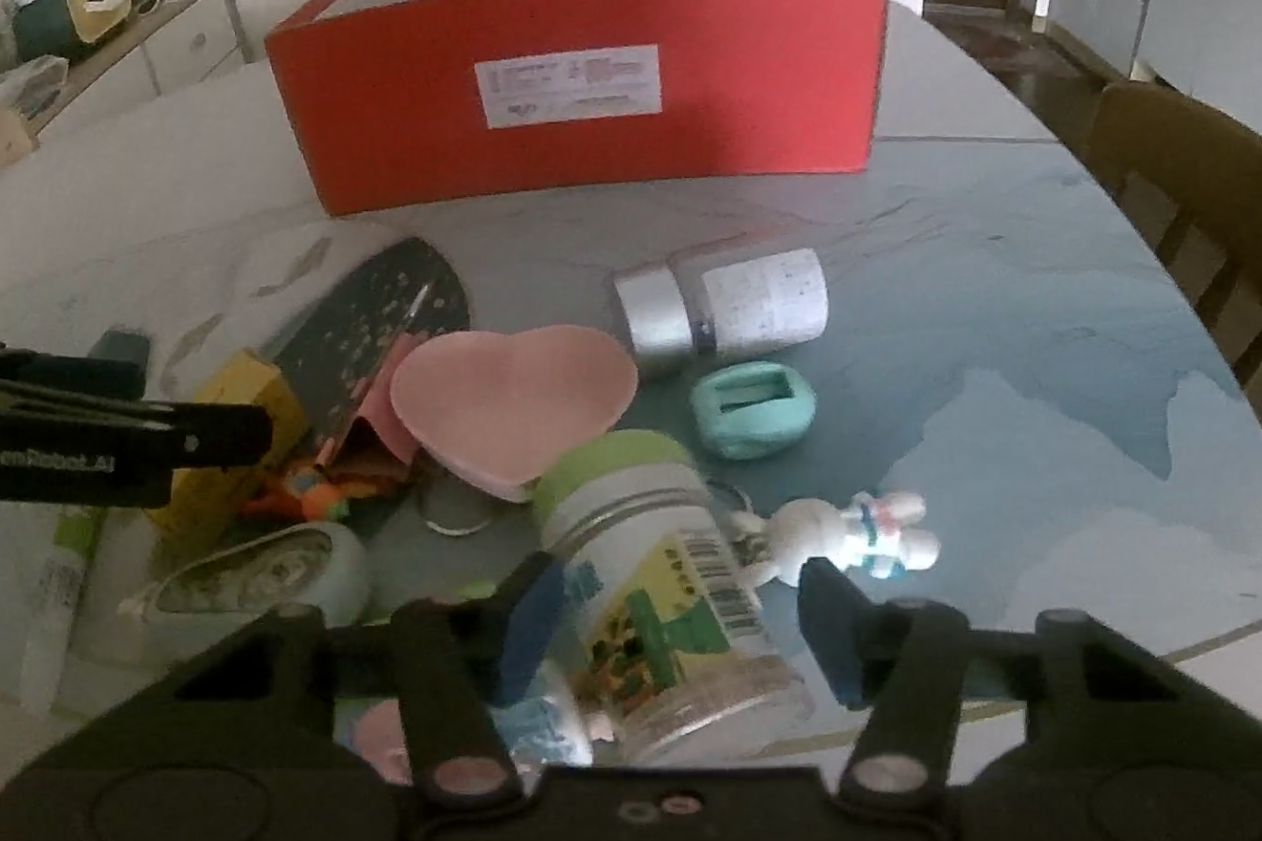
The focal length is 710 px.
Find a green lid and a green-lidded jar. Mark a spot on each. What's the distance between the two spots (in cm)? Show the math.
Green lid: pixel (621, 448), depth ≈ 16.7 cm
Green-lidded jar: pixel (685, 664), depth ≈ 13.0 cm
Gap in the image plane ≈ 4.2 cm
Depth gap = 16.7 − 13.0 = 3.7 cm
Total distance = √(gap in the image plane² + depth gap²) = √(4.2² + 3.7²) = 5.6 cm
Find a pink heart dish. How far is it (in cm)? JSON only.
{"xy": [494, 405], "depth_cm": 20.0}
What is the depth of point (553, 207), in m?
0.312
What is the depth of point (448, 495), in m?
0.211
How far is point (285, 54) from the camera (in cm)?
24.8
